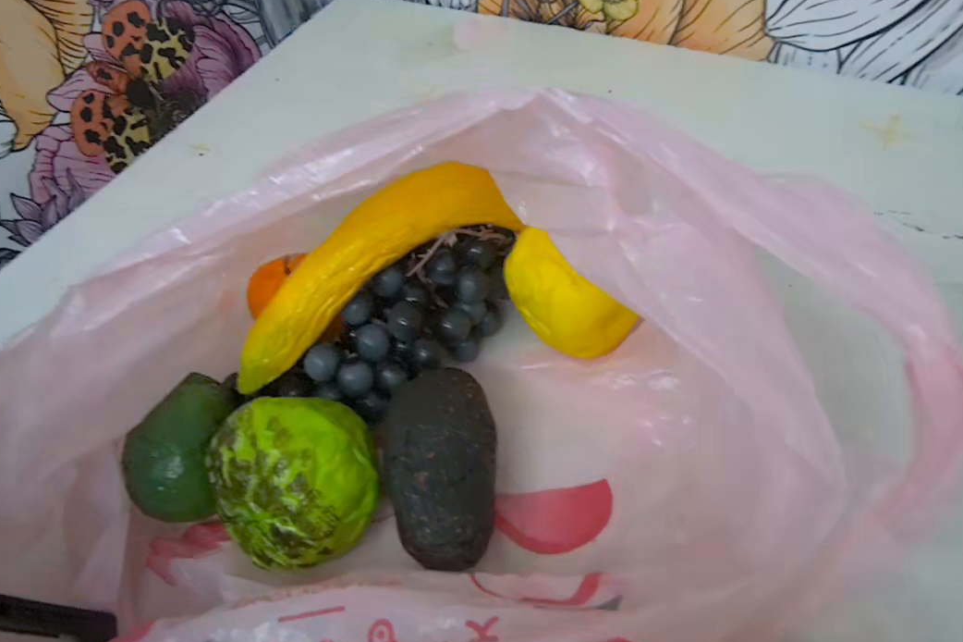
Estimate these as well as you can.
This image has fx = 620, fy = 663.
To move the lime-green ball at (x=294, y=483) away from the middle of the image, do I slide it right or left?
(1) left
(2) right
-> 1
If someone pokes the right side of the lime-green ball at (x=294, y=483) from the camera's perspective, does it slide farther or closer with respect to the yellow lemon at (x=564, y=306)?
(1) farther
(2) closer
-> 1
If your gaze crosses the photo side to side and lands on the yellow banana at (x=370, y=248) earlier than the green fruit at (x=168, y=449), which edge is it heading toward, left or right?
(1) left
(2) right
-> 1
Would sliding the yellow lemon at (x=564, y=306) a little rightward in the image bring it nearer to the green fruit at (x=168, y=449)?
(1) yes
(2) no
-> 2
